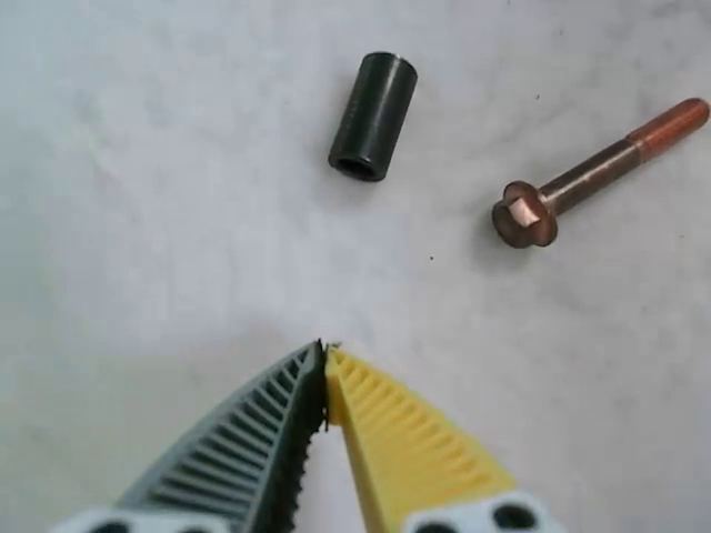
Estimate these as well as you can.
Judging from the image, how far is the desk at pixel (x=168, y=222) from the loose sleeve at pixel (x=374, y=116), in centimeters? approximately 6.9 centimeters
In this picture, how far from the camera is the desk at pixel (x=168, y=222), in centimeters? approximately 15.2 centimeters
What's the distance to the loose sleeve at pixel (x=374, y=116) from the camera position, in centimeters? approximately 14.3 centimeters
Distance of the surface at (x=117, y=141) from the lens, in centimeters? approximately 15.8 centimeters
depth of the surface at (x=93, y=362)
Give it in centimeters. approximately 14.3 centimeters
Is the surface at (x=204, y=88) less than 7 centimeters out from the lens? no
